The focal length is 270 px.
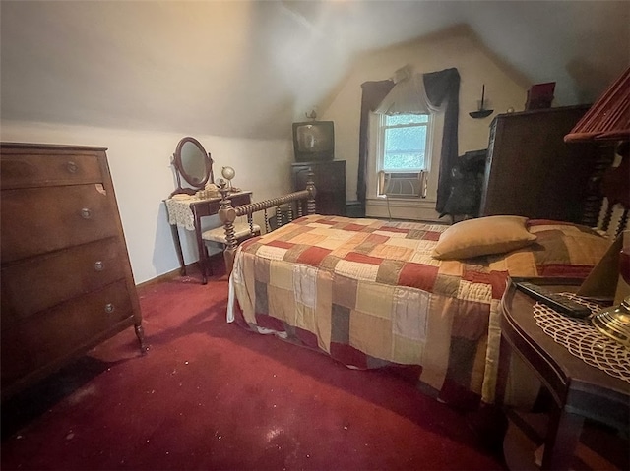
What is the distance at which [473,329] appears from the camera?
1112 mm

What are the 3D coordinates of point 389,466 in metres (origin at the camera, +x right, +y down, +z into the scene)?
(0.28, 0.88, 1.03)

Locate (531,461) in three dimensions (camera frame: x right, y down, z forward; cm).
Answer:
(71, 74, 89)

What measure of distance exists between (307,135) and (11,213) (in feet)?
10.9

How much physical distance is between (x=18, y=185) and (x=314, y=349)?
1591mm

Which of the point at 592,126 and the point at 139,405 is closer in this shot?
the point at 592,126

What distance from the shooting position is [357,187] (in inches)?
172

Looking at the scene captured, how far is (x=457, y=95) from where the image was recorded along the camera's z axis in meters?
3.51

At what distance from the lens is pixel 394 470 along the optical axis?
1.02 meters

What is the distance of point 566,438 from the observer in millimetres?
578

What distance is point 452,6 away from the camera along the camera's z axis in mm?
2451

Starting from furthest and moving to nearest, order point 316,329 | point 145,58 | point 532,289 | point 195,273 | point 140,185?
1. point 195,273
2. point 140,185
3. point 145,58
4. point 316,329
5. point 532,289

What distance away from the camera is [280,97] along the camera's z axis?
3.40 meters

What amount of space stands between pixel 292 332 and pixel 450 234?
109cm

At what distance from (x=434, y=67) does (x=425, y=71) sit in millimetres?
108

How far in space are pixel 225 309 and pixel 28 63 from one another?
189cm

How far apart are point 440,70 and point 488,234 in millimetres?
3152

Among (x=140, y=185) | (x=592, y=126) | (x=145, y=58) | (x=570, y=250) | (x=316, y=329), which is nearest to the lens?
(x=592, y=126)

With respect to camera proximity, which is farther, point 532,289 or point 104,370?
point 104,370

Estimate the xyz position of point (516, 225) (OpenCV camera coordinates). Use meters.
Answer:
(0.96, -0.05, 1.30)

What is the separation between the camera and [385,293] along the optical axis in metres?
1.29

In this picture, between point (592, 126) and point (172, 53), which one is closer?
point (592, 126)

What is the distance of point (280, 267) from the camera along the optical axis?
157 centimetres
